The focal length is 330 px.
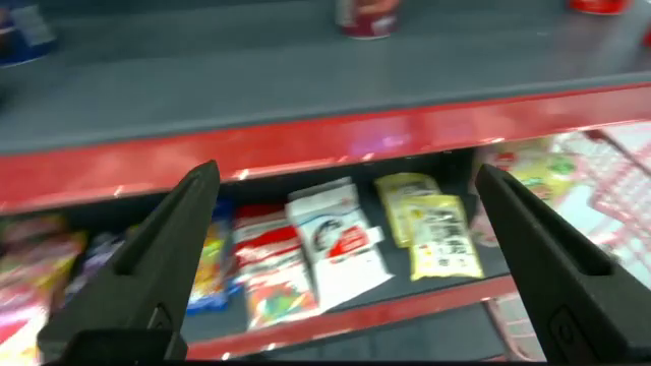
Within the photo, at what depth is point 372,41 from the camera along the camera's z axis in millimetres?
381

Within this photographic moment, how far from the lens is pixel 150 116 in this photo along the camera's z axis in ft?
0.92

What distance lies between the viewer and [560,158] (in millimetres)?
580

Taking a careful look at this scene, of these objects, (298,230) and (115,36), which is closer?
(115,36)

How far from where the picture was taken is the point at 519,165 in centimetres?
58.4

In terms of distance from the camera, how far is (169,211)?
0.320 ft

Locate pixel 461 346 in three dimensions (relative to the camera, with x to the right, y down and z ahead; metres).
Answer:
(0.382, 0.430, 0.921)

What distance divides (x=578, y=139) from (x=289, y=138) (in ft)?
2.10

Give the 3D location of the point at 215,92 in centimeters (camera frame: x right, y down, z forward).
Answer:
(-9.9, -9.1, 30.6)

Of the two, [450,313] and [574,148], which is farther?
[450,313]

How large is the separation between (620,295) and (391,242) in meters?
0.61

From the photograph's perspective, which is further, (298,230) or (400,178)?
(400,178)

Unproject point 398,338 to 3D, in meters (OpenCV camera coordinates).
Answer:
(0.209, 0.412, 0.932)

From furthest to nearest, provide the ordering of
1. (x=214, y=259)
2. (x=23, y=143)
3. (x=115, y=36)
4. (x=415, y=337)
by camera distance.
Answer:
(x=415, y=337), (x=214, y=259), (x=115, y=36), (x=23, y=143)

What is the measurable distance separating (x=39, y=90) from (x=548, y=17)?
595mm

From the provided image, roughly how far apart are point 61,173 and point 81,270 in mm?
478

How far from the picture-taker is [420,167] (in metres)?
0.79

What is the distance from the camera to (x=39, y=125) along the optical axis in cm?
27.2

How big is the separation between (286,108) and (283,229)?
40.0 cm

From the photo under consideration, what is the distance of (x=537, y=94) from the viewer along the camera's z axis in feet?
1.01

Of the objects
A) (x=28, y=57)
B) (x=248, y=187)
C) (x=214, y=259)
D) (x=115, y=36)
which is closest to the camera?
(x=28, y=57)

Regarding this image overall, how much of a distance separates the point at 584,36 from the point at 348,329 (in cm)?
55.4

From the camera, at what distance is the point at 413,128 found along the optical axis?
11.55 inches
